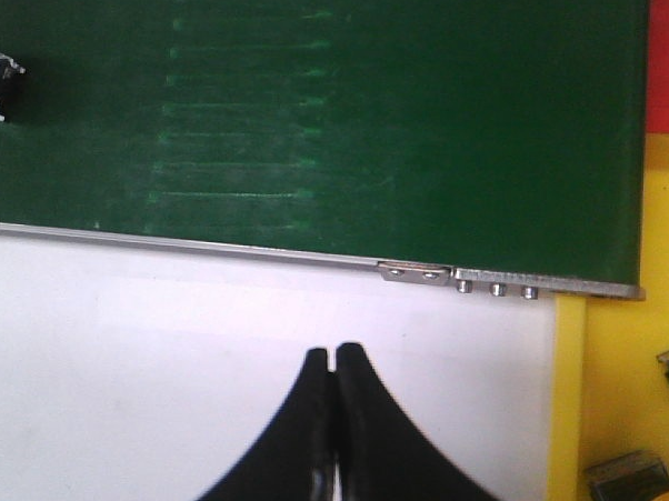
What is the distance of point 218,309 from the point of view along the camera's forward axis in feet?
1.073

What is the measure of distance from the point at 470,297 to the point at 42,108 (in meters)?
0.248

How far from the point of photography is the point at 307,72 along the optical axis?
0.864 feet

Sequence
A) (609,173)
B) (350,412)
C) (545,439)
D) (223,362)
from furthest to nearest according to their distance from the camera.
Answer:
(223,362) > (545,439) > (609,173) > (350,412)

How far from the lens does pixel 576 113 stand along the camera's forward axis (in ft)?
0.804

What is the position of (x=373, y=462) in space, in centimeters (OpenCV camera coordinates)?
(0.5, 2.8, 7.2)

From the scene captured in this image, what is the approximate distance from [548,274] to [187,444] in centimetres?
22.0

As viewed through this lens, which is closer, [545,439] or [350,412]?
[350,412]

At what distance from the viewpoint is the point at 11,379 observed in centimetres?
33.9

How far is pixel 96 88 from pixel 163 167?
0.057 meters

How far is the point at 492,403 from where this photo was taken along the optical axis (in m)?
0.300

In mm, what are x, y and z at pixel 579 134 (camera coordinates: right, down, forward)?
(108, -51, 244)

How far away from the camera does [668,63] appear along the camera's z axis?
0.305 meters

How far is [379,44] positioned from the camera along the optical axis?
261 mm

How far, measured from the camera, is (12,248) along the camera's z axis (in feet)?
1.150

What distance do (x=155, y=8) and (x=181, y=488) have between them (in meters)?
0.262

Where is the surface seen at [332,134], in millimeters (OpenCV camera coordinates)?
(-1, -55, 258)

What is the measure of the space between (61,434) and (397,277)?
0.734 ft

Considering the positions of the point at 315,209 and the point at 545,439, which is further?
the point at 545,439

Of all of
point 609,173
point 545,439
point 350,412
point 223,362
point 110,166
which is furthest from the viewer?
point 223,362

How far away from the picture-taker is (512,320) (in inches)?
11.97

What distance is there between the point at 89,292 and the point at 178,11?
176 millimetres

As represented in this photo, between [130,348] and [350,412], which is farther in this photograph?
[130,348]
